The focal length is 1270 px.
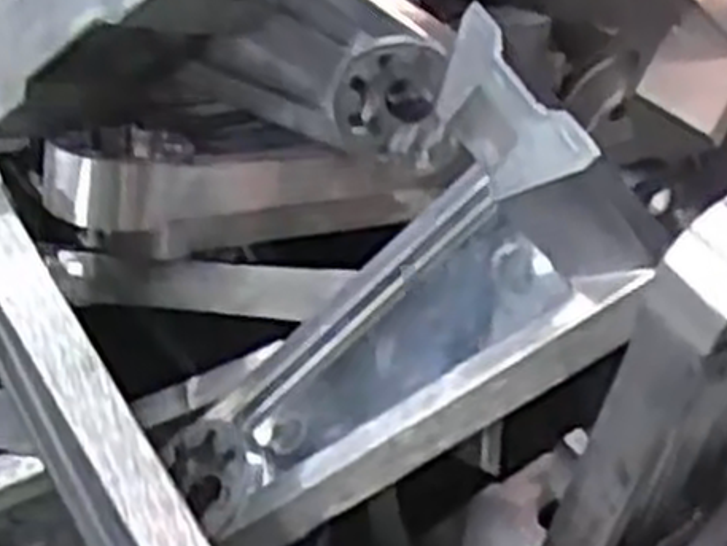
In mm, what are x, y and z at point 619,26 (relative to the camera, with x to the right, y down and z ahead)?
(50, -48, 253)

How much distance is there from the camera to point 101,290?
22.4 cm

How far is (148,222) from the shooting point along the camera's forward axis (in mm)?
201

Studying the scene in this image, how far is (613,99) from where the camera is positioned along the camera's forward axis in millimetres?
255

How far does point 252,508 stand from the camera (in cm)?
19.4

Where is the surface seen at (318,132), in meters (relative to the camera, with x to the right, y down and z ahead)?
(-0.008, -0.024, 0.221)

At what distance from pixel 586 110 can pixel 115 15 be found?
0.111m

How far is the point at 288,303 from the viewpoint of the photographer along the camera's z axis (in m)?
0.217

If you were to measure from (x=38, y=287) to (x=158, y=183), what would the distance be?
26mm

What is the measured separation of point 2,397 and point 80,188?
1.60 inches

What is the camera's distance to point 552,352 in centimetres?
17.9

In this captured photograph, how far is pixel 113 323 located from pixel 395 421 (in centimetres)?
6.2

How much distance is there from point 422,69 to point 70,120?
59 millimetres

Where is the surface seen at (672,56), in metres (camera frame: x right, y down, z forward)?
(0.057, -0.040, 0.241)

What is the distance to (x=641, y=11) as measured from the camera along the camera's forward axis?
24.8cm

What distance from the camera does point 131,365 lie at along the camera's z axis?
0.732 ft

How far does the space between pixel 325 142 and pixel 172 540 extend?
77mm

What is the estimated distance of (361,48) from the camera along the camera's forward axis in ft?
0.692
